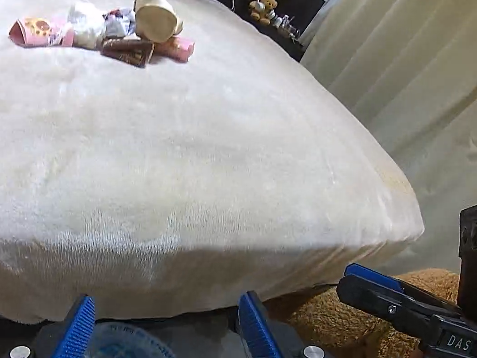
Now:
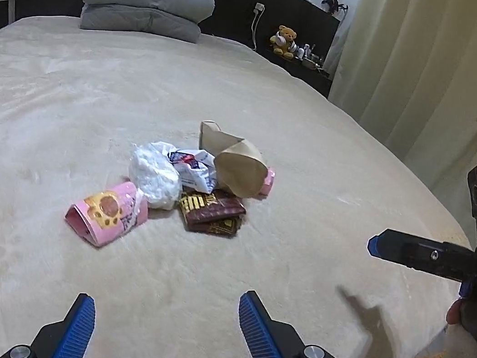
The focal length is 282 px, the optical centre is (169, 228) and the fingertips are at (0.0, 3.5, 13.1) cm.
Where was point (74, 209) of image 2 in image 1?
[17, 23]
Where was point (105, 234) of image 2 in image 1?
[34, 39]
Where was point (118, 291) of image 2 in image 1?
[30, 66]
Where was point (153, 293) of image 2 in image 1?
[58, 73]
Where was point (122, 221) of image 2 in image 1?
[49, 36]
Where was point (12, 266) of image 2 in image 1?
out of view
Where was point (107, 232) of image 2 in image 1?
[36, 38]
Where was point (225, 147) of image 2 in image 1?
[146, 3]
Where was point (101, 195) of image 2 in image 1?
[39, 19]
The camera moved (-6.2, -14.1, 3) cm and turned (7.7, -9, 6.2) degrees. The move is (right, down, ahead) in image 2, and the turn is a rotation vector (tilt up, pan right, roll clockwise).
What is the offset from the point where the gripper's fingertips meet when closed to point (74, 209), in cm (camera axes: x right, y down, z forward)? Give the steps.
In image 1: (17, 23)
Lens distortion: too large to triangulate
Depth by eye ≈ 20.8 cm
Right of the camera ≈ -7.3 cm
Down from the camera ≈ -1.5 cm
From the fingertips = (right, down, depth) − fingertips = (-7.3, -1.5, 20.8) − (0.0, 3.5, 13.1) = (-7.3, -5.0, 7.7) cm
Between the fingers? no
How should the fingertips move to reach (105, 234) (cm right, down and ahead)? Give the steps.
In image 1: (34, 39)
Lens distortion: too large to triangulate
Depth by eye ≈ 20.8 cm
Right of the camera = (x − centre x) × depth ÷ focal length = (105 − 169) × 20.8 ÷ 282 = -4.7 cm
Down from the camera = (y − centre y) × depth ÷ focal length = (234 − 228) × 20.8 ÷ 282 = 0.4 cm
From the fingertips = (right, down, depth) − fingertips = (-4.7, 0.4, 20.8) − (0.0, 3.5, 13.1) = (-4.7, -3.1, 7.7) cm
Between the fingers? no
